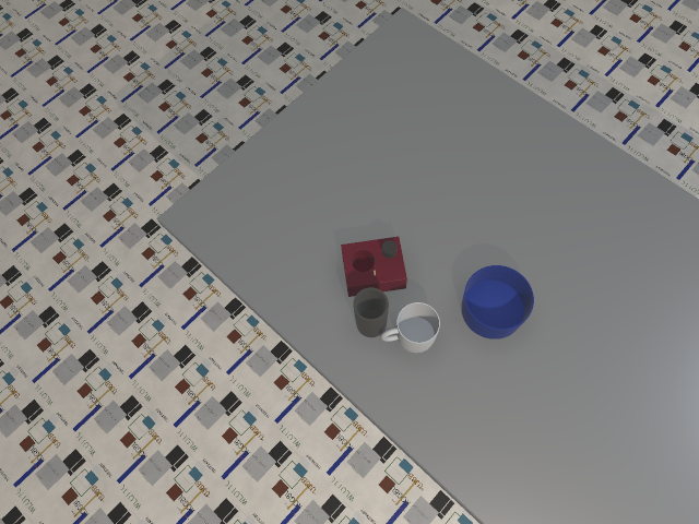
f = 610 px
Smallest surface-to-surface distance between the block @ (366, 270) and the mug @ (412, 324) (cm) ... 5.3
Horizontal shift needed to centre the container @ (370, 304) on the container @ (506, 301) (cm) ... 21.8
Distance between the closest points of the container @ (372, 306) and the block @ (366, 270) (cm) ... 2.7
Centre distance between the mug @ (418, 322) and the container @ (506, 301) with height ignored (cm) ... 14.5
